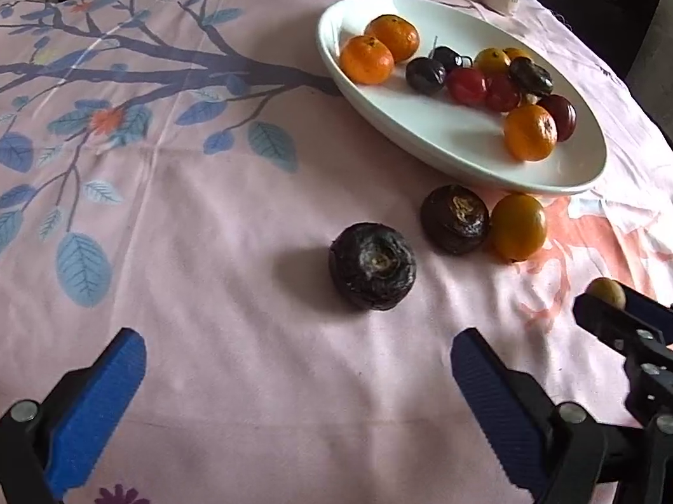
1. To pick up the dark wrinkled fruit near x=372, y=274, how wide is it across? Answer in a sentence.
To grasp the dark wrinkled fruit near x=372, y=274, the gripper must open about 0.040 m.
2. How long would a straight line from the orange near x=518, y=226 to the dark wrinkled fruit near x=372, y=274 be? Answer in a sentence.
From the orange near x=518, y=226 to the dark wrinkled fruit near x=372, y=274 it is 0.091 m.
